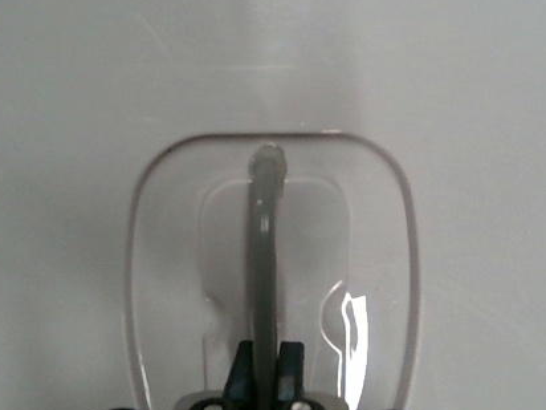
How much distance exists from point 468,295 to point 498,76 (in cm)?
9.5

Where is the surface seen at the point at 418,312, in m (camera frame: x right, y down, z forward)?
(0.064, 0.047, 0.222)

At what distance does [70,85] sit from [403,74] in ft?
0.441

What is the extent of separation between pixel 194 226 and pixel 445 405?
139 millimetres

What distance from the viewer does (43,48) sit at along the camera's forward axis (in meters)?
0.205

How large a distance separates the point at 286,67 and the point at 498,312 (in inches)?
5.61

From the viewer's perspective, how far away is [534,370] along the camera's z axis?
0.230 meters

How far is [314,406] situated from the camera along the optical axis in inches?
4.74

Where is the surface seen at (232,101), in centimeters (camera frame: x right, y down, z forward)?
(-1.6, -4.2, 21.1)

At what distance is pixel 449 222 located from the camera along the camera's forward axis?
219 mm

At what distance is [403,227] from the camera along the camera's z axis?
0.219 metres

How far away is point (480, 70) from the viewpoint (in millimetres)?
209

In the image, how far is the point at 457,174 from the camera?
21.6 cm

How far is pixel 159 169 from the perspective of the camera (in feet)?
0.706
